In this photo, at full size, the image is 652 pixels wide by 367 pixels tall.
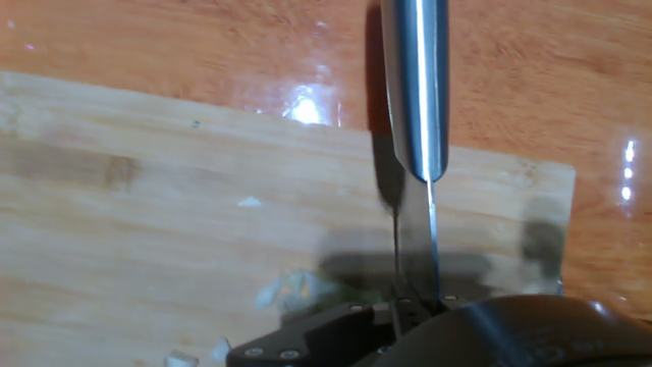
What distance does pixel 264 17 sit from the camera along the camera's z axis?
0.272m

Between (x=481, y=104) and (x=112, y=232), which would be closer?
(x=112, y=232)

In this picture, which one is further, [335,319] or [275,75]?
[275,75]

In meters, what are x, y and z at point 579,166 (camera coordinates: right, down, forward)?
(0.148, -0.011, 0.278)

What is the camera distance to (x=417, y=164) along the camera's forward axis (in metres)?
0.167

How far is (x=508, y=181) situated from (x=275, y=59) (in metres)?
0.151

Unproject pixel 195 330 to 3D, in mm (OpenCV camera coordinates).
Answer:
(-75, 79, 251)

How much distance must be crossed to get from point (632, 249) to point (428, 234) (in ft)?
0.610

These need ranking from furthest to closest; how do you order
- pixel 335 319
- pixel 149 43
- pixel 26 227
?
1. pixel 149 43
2. pixel 26 227
3. pixel 335 319

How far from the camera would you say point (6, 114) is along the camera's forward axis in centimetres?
24.9

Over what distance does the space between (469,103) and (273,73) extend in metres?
0.118

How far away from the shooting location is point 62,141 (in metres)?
0.250

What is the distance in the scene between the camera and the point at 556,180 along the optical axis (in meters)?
0.261

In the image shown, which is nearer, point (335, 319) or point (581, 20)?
point (335, 319)

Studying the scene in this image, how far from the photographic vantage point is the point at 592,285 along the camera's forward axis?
0.907 ft

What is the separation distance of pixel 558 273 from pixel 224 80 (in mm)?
222

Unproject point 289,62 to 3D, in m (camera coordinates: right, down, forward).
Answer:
(-0.025, -0.072, 0.272)

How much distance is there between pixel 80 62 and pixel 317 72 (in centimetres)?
13.7

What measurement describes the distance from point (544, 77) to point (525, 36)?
2.8 centimetres

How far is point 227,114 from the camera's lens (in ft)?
0.833

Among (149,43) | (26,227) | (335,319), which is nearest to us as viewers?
(335,319)

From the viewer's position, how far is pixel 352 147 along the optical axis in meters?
0.256

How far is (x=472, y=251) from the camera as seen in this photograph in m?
0.258
